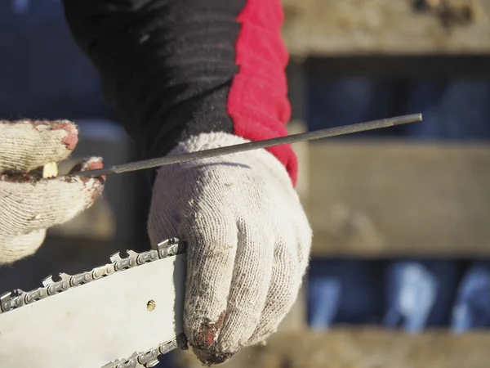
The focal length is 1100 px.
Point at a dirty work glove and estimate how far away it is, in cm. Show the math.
Position in the image: (232, 244)
Opposite edges: (219, 132), (245, 347)
Size in pixels = √((245 - 219)² + (347 - 132)²) = 217 px
Actual size ≈ 13.5 cm
Depth = focal length · actual size / size in pixels = 1100 · 13.5 / 217 = 68.4 cm
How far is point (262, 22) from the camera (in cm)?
81.9
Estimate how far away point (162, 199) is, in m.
0.725
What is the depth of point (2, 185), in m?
0.668
